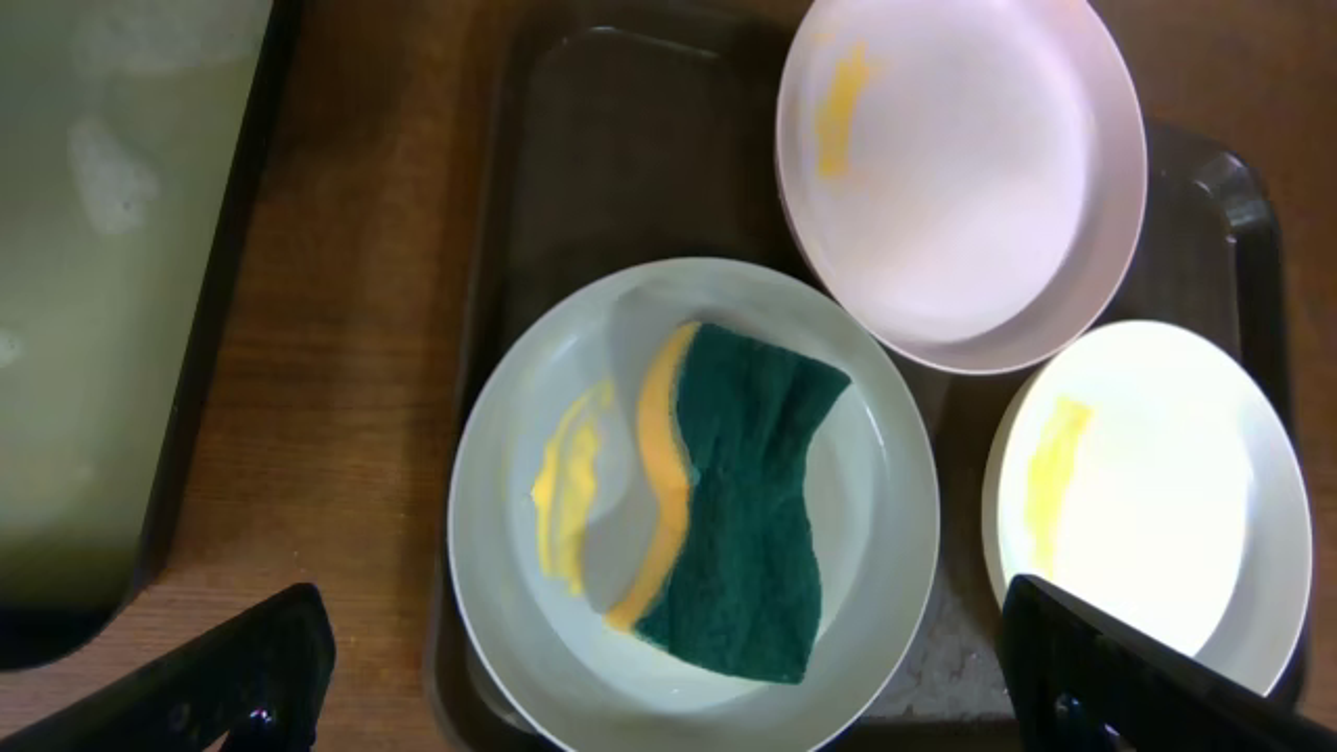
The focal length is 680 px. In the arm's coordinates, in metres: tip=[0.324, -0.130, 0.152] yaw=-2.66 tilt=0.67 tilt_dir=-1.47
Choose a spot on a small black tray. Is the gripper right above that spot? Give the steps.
Small black tray: pixel (634, 118)
Spot straight below the gripper: (544, 536)
Offset right in the image ~ 0.030 m
Offset up in the image ~ 0.167 m
Image right, in the arm's axes = (cos(yaw), sin(yaw)) = (cos(-2.66), sin(-2.66)) = (-0.886, -0.463)
Image up, in the arm's axes = (-sin(yaw), cos(yaw)) = (0.463, -0.886)
Move = offset right * image right + offset up * image up = 0.030 * (-0.886, -0.463) + 0.167 * (0.463, -0.886) = (0.051, -0.162) m
New position = tip + move = (0.324, -0.130) + (0.051, -0.162) = (0.375, -0.292) m
Length of the move = sqrt(0.051**2 + (-0.162)**2) = 0.170 m
Lined up (within 0.02 m)? 0.170 >= 0.02, so no
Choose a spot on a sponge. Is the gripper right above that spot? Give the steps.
Sponge: pixel (721, 602)
Spot straight below the gripper: (544, 536)
Offset right in the image ~ 0.055 m
Offset up in the image ~ -0.020 m
Image right, in the arm's axes = (cos(yaw), sin(yaw)) = (cos(-2.66), sin(-2.66)) = (-0.886, -0.463)
Image up, in the arm's axes = (-sin(yaw), cos(yaw)) = (0.463, -0.886)
Move = offset right * image right + offset up * image up = 0.055 * (-0.886, -0.463) + (-0.020) * (0.463, -0.886) = (-0.058, -0.008) m
New position = tip + move = (0.324, -0.130) + (-0.058, -0.008) = (0.266, -0.138) m
Length of the move = sqrt((-0.058)**2 + (-0.008)**2) = 0.059 m
Lined up (within 0.02 m)? 0.059 >= 0.02, so no
